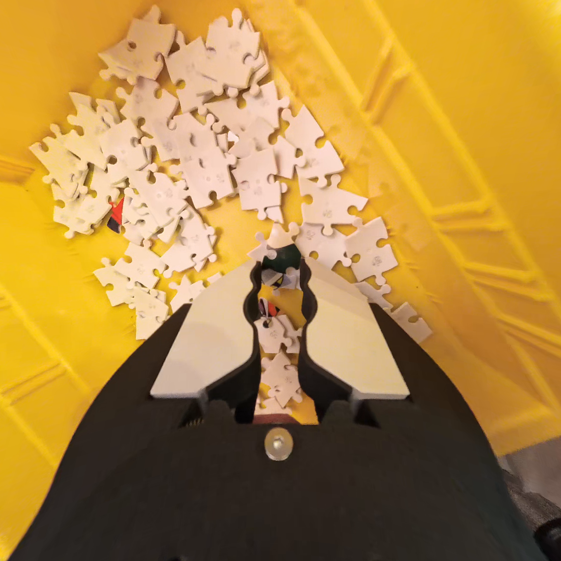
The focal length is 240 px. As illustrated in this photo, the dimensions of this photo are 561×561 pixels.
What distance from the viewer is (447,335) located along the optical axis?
140 millimetres

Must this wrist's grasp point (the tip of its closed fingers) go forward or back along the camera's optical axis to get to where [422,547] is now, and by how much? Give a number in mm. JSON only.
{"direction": "back", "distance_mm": 106}

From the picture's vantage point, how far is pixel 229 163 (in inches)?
5.26

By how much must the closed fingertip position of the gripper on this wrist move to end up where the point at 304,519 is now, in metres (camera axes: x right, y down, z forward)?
(0.004, 0.051, -0.103)

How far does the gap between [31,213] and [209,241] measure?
0.425ft

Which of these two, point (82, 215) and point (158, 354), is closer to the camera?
point (158, 354)

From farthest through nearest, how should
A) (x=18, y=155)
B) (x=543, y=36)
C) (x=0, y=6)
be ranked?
(x=18, y=155) → (x=0, y=6) → (x=543, y=36)

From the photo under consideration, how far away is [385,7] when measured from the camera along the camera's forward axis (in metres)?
0.05

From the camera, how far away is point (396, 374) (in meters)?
0.07

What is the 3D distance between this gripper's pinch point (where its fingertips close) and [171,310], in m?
0.09

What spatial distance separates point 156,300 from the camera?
0.543 ft

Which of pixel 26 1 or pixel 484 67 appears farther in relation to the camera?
pixel 26 1

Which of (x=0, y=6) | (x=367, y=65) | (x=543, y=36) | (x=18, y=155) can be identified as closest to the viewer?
(x=543, y=36)

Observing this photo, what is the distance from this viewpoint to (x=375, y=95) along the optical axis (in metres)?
0.07

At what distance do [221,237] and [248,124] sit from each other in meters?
0.07

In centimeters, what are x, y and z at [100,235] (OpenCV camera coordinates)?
(-12.7, -3.2, 16.6)

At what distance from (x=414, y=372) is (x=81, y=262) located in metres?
0.21

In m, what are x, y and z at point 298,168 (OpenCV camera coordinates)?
(0.010, -0.064, 0.133)

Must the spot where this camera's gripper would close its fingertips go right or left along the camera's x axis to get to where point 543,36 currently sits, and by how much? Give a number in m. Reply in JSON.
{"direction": "right", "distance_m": 0.040}

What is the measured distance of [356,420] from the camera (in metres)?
0.07

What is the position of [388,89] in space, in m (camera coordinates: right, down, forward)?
(0.030, -0.054, 0.066)

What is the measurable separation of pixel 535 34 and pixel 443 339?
141 millimetres

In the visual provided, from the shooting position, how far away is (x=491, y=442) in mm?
101

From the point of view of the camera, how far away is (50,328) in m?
0.14

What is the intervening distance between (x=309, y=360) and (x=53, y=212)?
0.690 feet

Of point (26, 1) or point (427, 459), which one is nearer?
point (427, 459)

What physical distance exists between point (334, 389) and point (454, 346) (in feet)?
0.38
